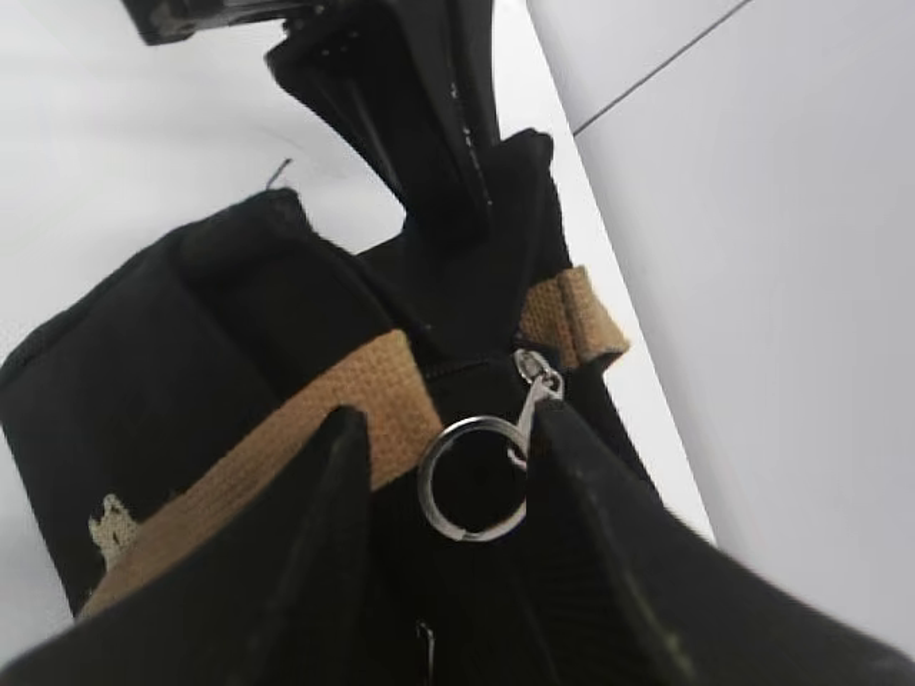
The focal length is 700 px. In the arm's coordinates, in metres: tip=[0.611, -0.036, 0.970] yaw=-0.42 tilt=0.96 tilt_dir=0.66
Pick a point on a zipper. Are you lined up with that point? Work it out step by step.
Zipper: at (472, 479)
Spot straight below the gripper: (408, 476)
Gap right in the image ≈ 0.016 m
Gap up in the image ≈ 0.002 m
Image right, in the arm's axes = (cos(yaw), sin(yaw)) = (cos(-0.42), sin(-0.42)) = (0.913, -0.408)
Image up, in the arm's axes = (-sin(yaw), cos(yaw)) = (0.408, 0.913)
Move = gap right * image right + gap up * image up = 0.016 * (0.913, -0.408) + 0.002 * (0.408, 0.913) = (0.015, -0.005) m
New position = tip + move = (0.611, -0.036) + (0.015, -0.005) = (0.626, -0.041) m
Distance to move = sqrt(0.015^2 + (-0.005)^2) = 0.016 m
Lined up (within 0.02 m)? 0.016 < 0.02, so yes
